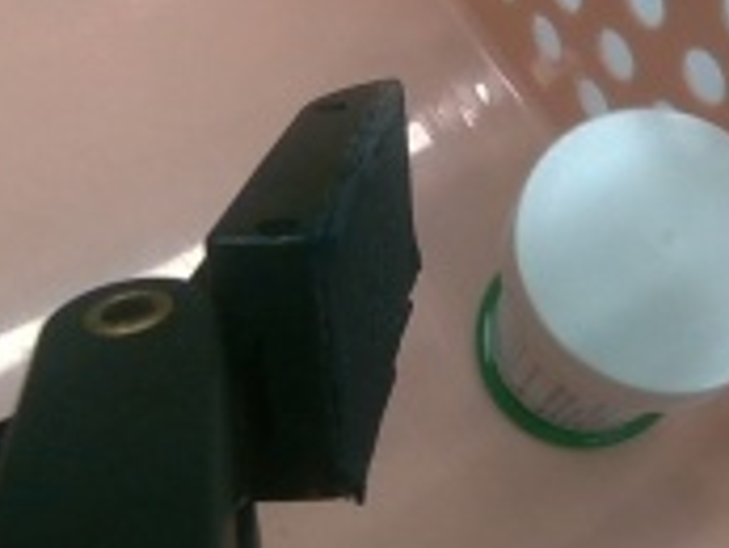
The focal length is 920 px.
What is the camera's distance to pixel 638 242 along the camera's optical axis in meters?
0.105

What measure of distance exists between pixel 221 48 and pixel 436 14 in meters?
0.043

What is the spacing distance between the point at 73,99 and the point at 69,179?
16 millimetres

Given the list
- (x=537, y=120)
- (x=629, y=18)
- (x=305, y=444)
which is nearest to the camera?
(x=305, y=444)

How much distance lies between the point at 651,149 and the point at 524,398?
55 millimetres

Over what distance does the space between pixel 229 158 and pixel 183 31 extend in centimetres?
2.9

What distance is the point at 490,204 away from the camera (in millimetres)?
174

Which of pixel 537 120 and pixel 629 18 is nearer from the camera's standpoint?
pixel 629 18

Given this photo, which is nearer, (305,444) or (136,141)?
(305,444)

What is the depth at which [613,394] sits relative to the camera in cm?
10.6

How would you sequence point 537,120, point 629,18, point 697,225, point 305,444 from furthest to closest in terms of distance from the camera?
point 537,120 > point 629,18 > point 697,225 > point 305,444

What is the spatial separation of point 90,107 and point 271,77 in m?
0.033

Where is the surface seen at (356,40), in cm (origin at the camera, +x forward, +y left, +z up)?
(18.6, 0.1, 4.7)

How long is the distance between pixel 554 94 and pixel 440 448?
6.9cm

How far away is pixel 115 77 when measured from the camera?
0.184 m

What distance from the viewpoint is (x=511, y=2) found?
0.168m

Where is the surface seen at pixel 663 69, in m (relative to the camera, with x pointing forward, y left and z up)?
(0.134, -0.046, 0.032)

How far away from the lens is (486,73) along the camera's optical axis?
7.19 inches

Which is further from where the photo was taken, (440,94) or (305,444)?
(440,94)

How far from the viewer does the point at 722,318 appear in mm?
101

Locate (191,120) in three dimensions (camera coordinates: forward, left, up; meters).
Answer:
(0.181, 0.031, 0.029)

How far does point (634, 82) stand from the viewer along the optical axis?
0.143 meters

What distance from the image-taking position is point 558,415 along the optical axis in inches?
5.75
